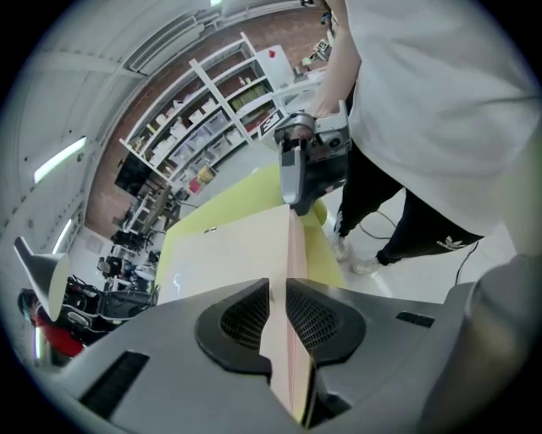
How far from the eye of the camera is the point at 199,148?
7.792ft

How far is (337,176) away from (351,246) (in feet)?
3.308

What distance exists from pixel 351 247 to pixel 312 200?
1.009 m

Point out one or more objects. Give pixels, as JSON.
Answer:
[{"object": "folder", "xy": [229, 250]}]

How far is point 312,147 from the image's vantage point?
7.26 inches

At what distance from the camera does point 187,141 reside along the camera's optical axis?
217.5cm

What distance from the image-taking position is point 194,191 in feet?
8.322

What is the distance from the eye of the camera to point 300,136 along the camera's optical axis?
0.173m

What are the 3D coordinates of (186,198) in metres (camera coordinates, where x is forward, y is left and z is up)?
(2.683, 2.085, 0.437)

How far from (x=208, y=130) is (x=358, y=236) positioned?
315.3cm

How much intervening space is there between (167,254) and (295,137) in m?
0.584

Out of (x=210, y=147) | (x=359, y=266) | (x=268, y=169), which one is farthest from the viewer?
(x=210, y=147)

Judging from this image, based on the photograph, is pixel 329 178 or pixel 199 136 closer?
pixel 329 178

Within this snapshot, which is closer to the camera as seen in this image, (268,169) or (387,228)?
(268,169)

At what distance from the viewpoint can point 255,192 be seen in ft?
1.132

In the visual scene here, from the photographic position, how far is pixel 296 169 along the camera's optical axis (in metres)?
0.169

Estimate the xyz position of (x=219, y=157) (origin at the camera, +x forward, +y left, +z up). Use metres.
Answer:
(2.637, 1.246, 1.371)

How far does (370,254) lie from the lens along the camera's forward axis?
880 millimetres
